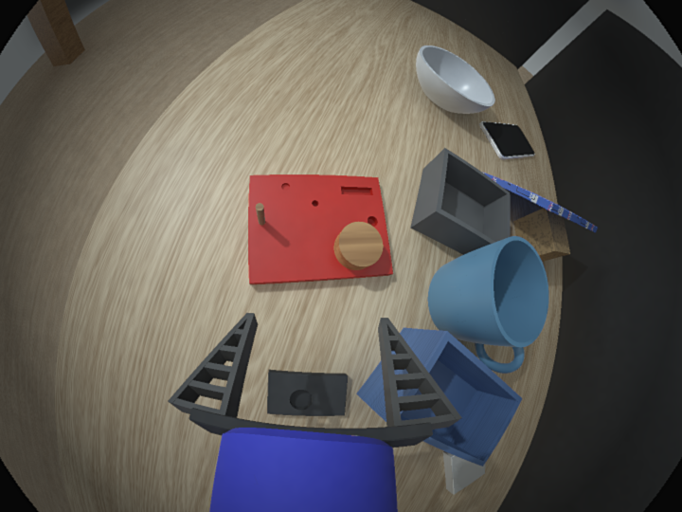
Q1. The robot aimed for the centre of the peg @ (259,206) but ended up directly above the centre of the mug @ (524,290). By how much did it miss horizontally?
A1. 21.4 cm

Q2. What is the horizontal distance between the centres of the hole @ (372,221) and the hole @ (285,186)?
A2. 8.6 cm

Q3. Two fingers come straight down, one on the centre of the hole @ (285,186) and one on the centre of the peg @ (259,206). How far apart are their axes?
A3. 4.0 cm

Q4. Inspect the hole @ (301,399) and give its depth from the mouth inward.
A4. 0.7 cm

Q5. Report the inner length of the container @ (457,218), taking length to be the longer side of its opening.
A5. 9.3 cm

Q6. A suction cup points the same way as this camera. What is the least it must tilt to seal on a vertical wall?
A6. 71°

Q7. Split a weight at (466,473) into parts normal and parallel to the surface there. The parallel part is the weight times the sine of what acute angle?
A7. 0°

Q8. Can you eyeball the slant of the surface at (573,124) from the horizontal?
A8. 90°

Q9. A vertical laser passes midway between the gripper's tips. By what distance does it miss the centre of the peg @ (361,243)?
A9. 7.4 cm

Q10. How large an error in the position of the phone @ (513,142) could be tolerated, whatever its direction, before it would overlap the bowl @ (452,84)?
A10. 2.7 cm

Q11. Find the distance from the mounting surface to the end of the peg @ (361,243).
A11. 1.8 cm

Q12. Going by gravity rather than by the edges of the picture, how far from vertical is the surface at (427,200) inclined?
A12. 0°

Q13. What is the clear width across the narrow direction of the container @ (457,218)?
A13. 7.3 cm

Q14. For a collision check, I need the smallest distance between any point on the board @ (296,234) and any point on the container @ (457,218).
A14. 3.2 cm

